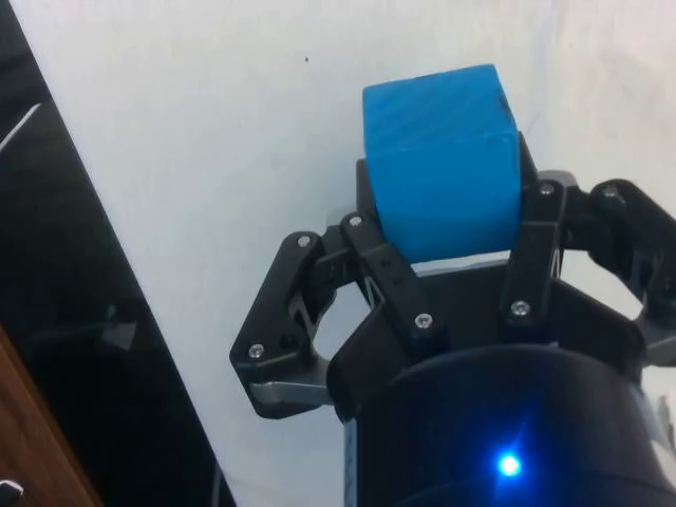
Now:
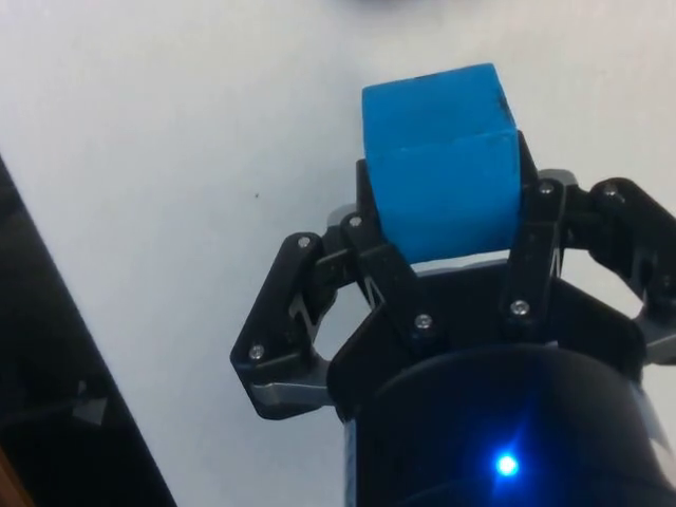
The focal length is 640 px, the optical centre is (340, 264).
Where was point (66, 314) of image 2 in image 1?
[100, 234]
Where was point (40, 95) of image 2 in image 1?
out of view
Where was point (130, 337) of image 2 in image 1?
[159, 231]
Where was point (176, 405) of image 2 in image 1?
[206, 313]
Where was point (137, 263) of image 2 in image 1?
[171, 143]
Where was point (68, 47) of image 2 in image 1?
out of view
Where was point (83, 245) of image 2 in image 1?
[112, 118]
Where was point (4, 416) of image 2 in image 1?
[35, 333]
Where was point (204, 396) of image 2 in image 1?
[237, 306]
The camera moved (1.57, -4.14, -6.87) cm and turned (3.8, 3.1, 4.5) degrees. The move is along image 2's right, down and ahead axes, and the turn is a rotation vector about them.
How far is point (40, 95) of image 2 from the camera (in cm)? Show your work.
Same point in image 1: out of view, so can't triangulate
Depth by eye ≈ 44.7 cm
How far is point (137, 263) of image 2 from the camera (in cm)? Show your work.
Same point in image 1: (171, 143)
Lens distortion: small
Corrected for the turn = (171, 143) rotated by (-3.8, -3.1, -4.5) degrees = (128, 200)
Shift in y = 200 - 263 = -63 px
Pixels from centre = 200 - 264 = -64 px
Depth = (focal length * move down - pixels from centre * move ahead) / shift = (640 * (-4.14) - (-64) * (-6.87)) / (-63) = (-2649.6 - 439.68) / (-63) = -3089.28 / (-63) = 49.0 cm
